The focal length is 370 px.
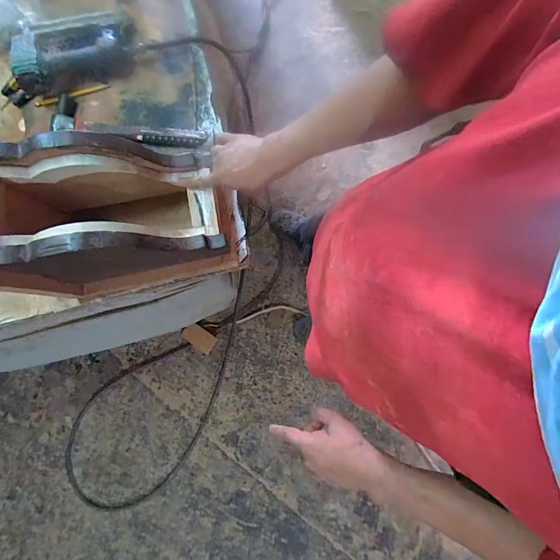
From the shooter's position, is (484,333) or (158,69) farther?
(158,69)

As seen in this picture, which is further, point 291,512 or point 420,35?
point 291,512

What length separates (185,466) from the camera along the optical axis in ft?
4.439

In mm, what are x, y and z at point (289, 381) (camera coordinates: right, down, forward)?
(29, 367, 1398)

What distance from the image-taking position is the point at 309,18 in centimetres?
149.6

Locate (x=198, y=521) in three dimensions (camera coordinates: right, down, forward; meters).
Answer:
(-0.290, 0.834, 1.342)

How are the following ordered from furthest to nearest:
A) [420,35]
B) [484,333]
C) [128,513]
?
[128,513]
[420,35]
[484,333]

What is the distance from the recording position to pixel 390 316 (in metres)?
0.319

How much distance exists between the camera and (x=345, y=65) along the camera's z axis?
1.507 m

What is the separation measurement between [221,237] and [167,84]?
1.228 feet

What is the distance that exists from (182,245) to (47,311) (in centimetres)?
31.9

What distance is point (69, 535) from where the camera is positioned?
4.290 ft

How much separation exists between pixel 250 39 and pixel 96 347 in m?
1.333

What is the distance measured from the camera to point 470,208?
0.236 meters

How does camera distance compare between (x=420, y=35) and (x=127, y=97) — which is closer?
(x=420, y=35)

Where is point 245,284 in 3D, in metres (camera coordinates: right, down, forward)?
(-0.134, 0.012, 1.398)

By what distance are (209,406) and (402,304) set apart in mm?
1215

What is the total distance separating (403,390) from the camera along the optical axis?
339 mm

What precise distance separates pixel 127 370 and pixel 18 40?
3.639 feet

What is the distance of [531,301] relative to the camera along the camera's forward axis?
0.207 metres

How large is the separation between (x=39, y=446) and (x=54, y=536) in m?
0.296

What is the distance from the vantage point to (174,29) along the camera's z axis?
739mm

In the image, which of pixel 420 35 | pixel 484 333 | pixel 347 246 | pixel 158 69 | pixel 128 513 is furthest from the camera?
pixel 128 513
